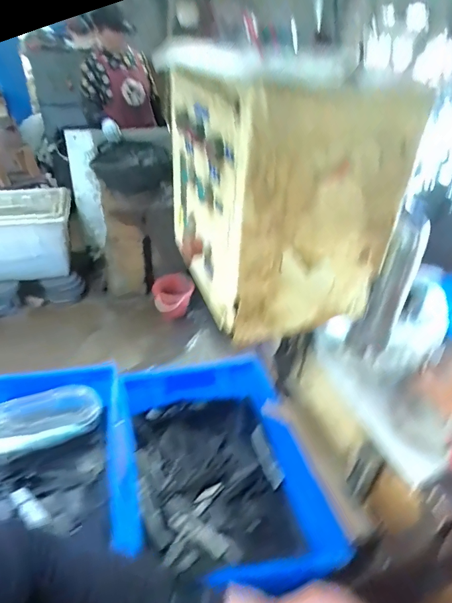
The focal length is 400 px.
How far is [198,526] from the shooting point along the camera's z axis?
2.122 ft

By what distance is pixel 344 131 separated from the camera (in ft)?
1.247

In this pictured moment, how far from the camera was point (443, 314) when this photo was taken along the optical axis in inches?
27.73

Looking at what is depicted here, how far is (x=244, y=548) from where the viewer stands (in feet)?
2.039

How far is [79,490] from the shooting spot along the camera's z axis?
69.9cm

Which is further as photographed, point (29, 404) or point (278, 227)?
point (29, 404)

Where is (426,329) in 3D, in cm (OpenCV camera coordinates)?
(33.5, 4.7, 66.1)

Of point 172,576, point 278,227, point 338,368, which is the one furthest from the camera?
point 338,368

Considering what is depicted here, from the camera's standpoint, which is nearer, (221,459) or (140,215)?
(221,459)

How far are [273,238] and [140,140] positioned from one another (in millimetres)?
1746

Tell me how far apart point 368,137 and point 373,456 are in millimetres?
447

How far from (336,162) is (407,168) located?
0.309 ft

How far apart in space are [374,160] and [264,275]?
0.165 metres

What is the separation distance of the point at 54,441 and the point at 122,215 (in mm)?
1462

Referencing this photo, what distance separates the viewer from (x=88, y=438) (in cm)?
74.4

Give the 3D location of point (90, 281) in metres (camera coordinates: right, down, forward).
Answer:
(-0.835, -0.125, 2.438)

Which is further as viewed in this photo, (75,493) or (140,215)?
(140,215)

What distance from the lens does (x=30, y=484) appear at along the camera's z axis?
2.252 feet

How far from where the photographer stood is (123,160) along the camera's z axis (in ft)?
6.698

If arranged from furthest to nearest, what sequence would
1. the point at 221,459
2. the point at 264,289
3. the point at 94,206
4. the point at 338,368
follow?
the point at 94,206, the point at 221,459, the point at 338,368, the point at 264,289

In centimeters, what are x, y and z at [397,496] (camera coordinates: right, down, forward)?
(23.6, 26.8, 54.4)

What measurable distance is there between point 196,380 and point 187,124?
1.712 feet

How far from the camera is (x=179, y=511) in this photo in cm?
66.3
